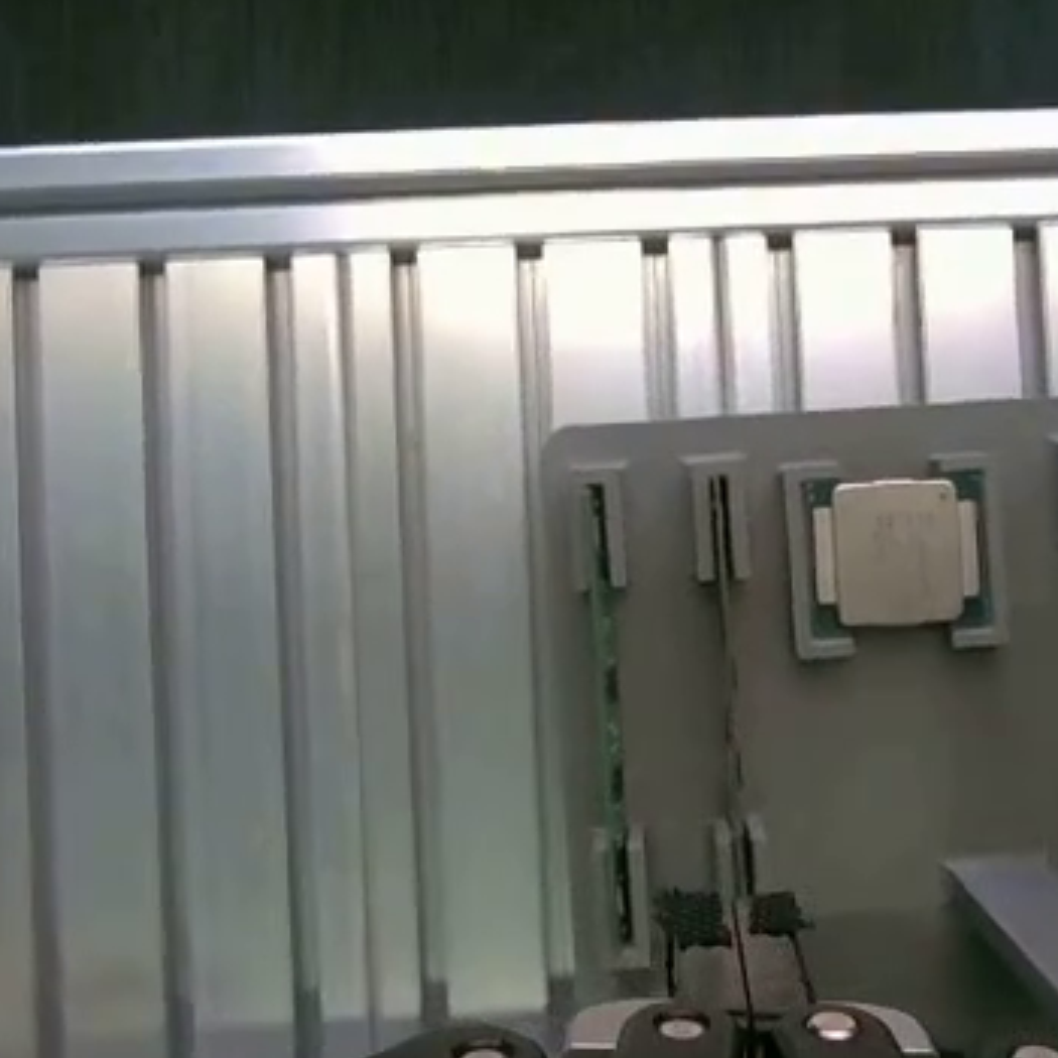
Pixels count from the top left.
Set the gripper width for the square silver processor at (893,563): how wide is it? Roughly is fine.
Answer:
0.05 meters
